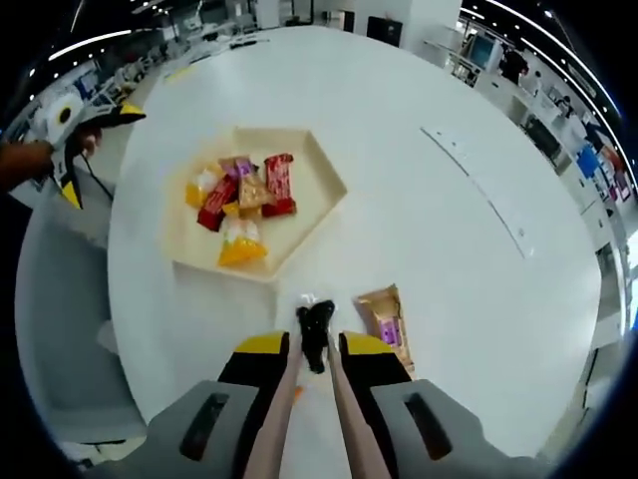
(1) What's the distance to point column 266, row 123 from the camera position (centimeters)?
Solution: approximately 31.1cm
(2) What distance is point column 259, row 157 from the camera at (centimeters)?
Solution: approximately 26.4cm
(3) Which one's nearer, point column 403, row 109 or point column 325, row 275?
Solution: point column 325, row 275
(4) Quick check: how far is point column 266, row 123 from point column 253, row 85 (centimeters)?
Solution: approximately 20.8cm
